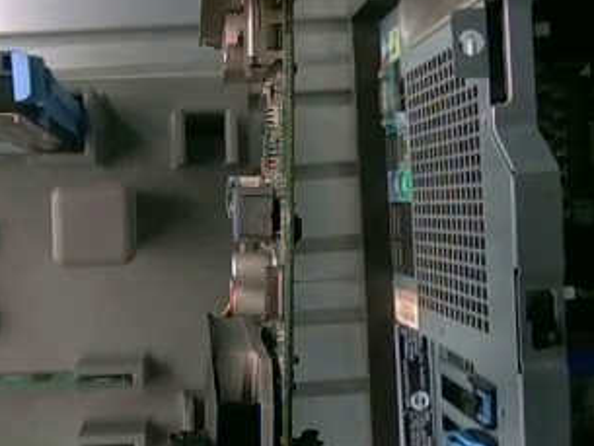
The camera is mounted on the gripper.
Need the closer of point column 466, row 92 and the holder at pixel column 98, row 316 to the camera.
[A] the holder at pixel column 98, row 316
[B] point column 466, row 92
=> B
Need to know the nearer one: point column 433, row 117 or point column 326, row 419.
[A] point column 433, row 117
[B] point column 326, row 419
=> A
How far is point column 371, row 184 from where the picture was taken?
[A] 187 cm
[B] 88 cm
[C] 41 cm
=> C
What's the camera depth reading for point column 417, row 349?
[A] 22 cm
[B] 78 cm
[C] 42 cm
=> C
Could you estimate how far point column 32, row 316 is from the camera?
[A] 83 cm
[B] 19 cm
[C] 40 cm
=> C
